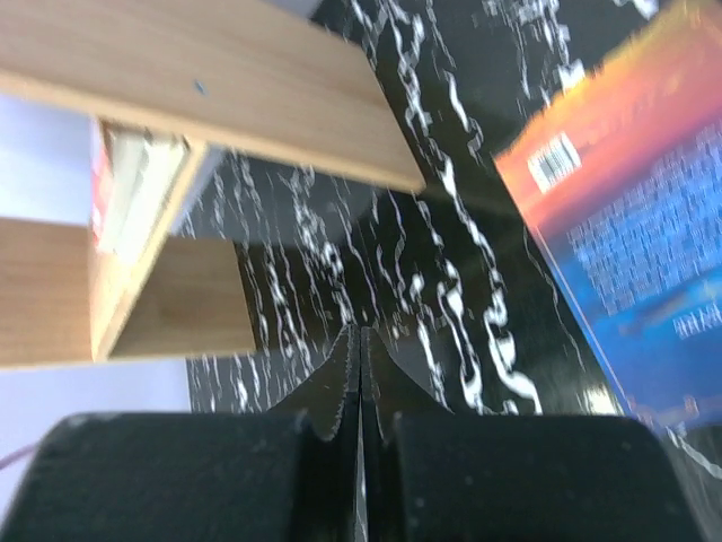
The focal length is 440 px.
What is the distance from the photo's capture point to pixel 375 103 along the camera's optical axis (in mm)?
440

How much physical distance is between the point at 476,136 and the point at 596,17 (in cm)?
11.4

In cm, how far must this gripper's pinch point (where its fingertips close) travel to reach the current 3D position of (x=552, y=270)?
19.1

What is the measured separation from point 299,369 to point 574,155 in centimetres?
41.2

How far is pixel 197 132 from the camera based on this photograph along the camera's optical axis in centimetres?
28.1

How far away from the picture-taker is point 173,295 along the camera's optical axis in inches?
24.46

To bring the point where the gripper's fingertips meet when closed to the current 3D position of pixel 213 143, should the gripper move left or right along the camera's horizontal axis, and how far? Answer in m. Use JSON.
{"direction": "left", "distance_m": 0.099}

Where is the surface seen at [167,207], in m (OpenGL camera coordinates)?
(-0.147, 0.051, -0.326)

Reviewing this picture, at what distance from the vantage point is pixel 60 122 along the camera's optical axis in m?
0.64

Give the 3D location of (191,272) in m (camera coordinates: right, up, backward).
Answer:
(-0.258, 0.005, -0.652)

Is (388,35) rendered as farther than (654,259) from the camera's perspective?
Yes

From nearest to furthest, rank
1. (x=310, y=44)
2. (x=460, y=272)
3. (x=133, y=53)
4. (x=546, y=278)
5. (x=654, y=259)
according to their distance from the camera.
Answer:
(x=654, y=259)
(x=133, y=53)
(x=546, y=278)
(x=460, y=272)
(x=310, y=44)

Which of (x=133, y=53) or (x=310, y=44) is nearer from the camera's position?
(x=133, y=53)

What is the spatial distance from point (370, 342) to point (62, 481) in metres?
0.10

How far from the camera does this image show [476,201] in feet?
1.21

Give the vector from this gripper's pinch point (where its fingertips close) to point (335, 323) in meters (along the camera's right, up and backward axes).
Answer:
(-0.033, -0.036, -0.364)

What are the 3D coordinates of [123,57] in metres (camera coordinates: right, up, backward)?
(-0.150, 0.135, -0.270)

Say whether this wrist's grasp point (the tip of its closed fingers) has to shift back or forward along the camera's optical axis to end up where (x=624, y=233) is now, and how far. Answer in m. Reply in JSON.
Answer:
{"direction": "forward", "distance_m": 0.106}

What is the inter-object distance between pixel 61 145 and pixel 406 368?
640 mm

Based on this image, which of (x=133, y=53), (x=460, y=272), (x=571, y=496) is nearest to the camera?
(x=571, y=496)

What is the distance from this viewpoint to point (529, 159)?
0.30 meters

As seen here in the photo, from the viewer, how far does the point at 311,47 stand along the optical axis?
1.390 ft

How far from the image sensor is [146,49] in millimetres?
283

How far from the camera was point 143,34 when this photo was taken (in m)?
0.28

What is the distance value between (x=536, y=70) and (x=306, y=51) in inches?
8.24

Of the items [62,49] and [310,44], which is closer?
[62,49]

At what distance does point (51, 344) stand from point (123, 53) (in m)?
0.39
